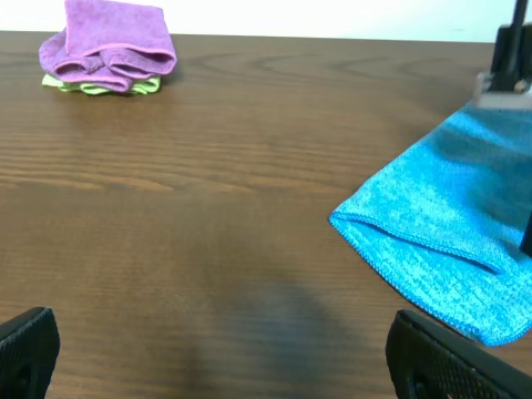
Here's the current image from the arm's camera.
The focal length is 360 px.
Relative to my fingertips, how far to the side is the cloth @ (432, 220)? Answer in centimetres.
17.6 cm right
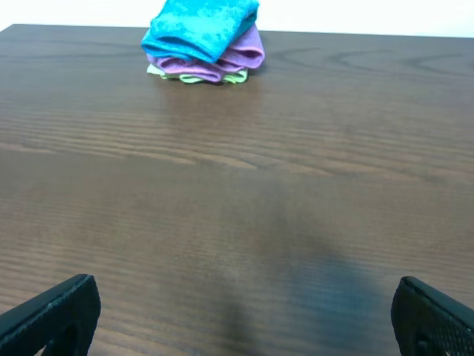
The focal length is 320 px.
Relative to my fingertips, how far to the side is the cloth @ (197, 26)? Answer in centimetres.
5.5 cm left
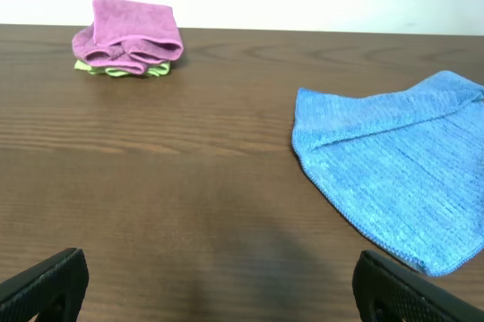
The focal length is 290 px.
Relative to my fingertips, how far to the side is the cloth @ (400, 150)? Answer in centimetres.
20.8 cm right
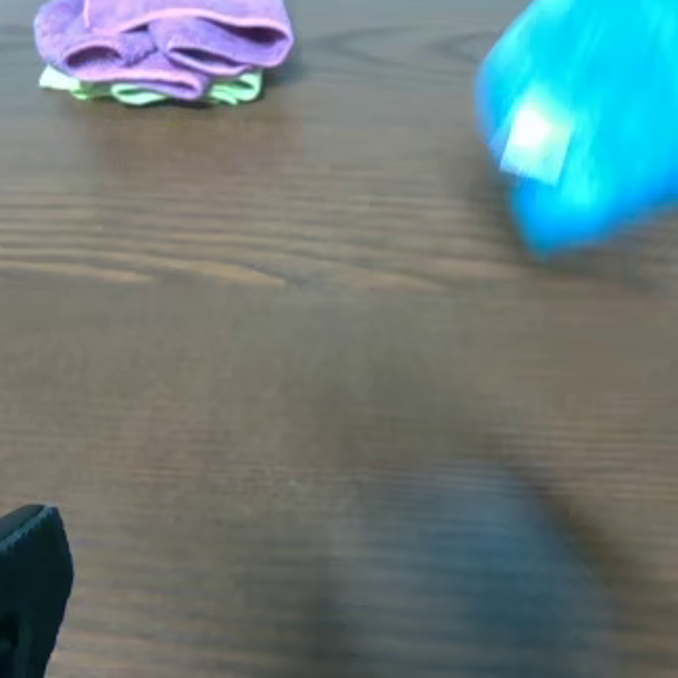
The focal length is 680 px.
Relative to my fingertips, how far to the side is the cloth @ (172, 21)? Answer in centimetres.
11.8 cm left
